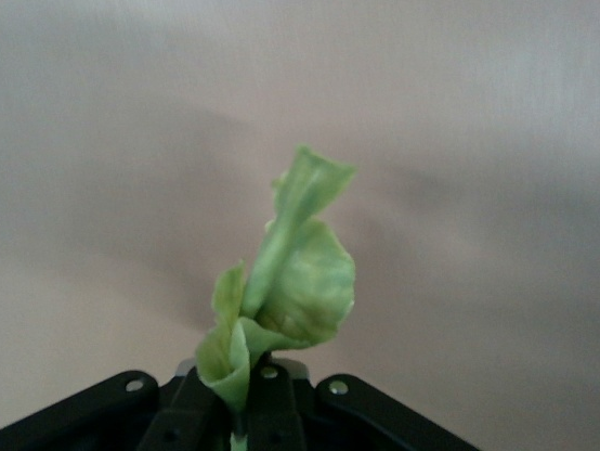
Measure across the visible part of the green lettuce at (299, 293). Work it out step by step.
Actual size ~ 4.2 cm
Opposite edges: (252, 266), (343, 318)
Apparent size = sqrt((343 - 252)**2 + (318 - 266)**2) = 105 px
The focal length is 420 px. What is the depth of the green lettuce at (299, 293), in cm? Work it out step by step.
Depth = focal length * actual size / apparent size = 420 * 4.2 / 105 = 16.8 cm
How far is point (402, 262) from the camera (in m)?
0.214
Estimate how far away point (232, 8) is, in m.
0.192
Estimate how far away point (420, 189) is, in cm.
20.3
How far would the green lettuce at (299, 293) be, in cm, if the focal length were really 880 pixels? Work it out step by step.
Depth = focal length * actual size / apparent size = 880 * 4.2 / 105 = 35.2 cm
